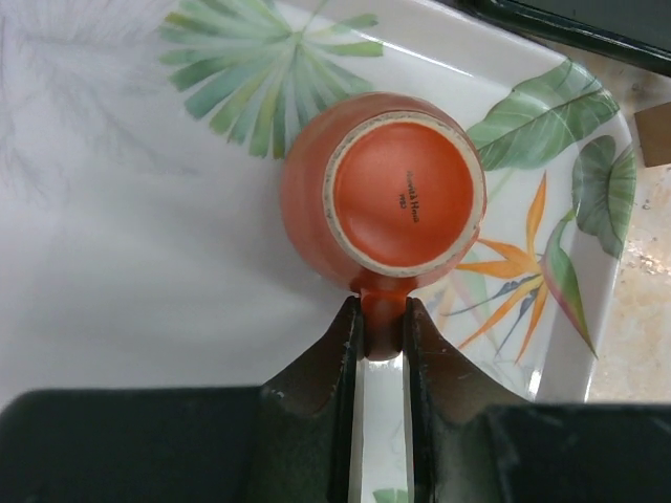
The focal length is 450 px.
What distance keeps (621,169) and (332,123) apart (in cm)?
12.3

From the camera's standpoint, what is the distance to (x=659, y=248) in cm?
18.9

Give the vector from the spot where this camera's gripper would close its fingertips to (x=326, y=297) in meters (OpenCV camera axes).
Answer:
(-0.019, -0.003, 0.014)

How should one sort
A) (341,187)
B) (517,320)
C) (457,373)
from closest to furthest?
1. (457,373)
2. (341,187)
3. (517,320)

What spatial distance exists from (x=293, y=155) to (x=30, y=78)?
0.083 m

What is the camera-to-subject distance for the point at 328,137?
0.113 meters

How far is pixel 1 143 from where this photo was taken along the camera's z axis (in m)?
0.144

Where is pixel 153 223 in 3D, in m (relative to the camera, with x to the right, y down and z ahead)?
(-0.058, -0.009, 0.152)

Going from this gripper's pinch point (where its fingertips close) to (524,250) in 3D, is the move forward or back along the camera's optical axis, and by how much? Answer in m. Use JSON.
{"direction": "forward", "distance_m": 0.026}

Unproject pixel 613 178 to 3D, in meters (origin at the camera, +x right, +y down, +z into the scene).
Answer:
(0.110, -0.029, 0.168)

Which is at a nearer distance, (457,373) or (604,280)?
(457,373)

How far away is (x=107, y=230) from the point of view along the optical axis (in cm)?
15.0

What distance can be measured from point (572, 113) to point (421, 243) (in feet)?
0.369

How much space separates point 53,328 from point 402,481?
0.130 metres

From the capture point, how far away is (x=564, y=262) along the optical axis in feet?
0.584

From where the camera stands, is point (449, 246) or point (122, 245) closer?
point (449, 246)

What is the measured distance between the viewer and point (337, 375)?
8.4cm

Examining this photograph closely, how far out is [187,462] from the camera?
0.032 metres

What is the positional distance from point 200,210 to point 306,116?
0.156 ft

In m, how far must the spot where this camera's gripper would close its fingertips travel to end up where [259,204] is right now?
0.055

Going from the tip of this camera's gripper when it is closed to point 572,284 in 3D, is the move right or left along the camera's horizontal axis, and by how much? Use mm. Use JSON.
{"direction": "right", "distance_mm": 81}

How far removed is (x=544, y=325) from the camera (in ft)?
0.584

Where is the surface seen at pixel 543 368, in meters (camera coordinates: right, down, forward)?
(0.086, 0.048, 0.178)

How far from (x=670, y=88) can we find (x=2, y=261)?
26.0 centimetres

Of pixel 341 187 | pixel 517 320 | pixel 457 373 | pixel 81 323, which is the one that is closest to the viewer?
pixel 457 373

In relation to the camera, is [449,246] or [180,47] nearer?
[449,246]

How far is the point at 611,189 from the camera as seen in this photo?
0.169 meters
